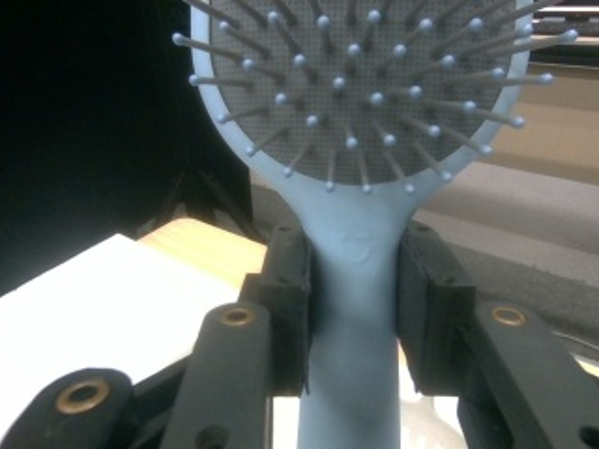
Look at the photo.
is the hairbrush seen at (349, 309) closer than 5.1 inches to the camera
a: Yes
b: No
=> a
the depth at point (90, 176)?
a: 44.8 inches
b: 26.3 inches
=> a
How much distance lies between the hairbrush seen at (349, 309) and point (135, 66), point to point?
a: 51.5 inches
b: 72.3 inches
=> a
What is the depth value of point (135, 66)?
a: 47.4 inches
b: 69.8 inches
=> a
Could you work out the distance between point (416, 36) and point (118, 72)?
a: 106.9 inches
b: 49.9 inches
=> b
